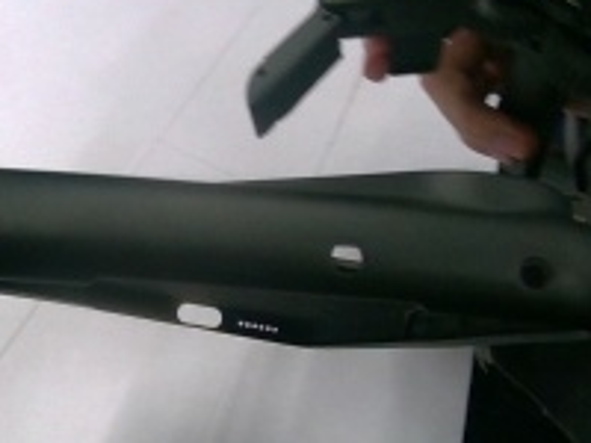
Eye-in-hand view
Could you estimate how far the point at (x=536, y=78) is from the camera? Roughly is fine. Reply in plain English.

The point at (x=536, y=78) sits about 23 centimetres away.

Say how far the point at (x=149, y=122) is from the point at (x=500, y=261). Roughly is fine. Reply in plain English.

Around 33 centimetres, point to point.

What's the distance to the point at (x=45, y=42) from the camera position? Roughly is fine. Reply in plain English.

It's roughly 40 centimetres from the lens.

